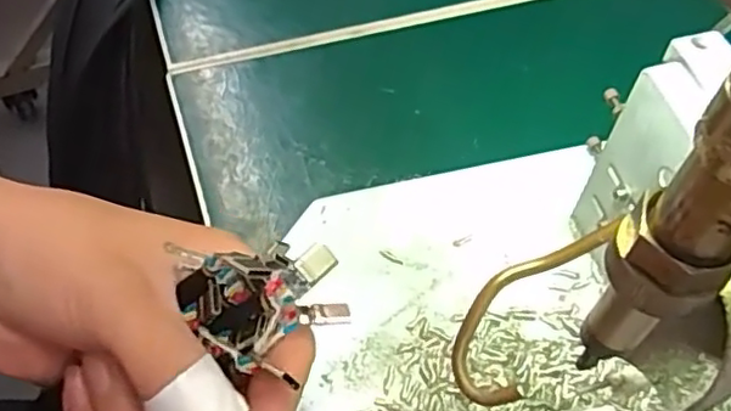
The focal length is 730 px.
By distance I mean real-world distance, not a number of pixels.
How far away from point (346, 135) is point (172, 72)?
9.1cm

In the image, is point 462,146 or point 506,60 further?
point 506,60

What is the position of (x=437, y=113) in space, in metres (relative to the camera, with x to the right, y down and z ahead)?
(0.034, -0.043, 0.344)

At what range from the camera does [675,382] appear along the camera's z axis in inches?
7.10

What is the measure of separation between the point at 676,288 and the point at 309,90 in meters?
0.252

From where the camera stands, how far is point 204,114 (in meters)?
0.336

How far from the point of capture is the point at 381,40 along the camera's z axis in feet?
1.213

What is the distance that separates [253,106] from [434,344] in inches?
5.79

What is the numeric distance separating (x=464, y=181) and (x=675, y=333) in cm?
13.5

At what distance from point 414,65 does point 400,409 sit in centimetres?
17.8

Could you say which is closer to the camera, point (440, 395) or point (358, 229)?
point (440, 395)

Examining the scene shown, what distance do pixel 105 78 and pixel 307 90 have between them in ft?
0.356

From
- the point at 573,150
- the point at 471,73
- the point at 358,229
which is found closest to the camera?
the point at 358,229

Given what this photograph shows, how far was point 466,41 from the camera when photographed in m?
0.373

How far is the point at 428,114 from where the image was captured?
34.3 centimetres

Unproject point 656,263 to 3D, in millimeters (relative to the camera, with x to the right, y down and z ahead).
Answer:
(48, 10, 122)

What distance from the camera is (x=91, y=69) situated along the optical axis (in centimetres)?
37.3

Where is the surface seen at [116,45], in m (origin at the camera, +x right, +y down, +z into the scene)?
(-0.127, -0.081, 0.369)

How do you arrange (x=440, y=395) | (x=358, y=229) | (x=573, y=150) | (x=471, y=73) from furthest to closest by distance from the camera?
(x=471, y=73)
(x=573, y=150)
(x=358, y=229)
(x=440, y=395)

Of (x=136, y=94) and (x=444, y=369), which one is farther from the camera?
(x=136, y=94)

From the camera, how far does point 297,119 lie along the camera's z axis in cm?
33.9

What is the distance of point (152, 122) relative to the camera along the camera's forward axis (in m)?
0.376

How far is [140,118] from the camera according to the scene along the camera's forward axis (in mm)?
375
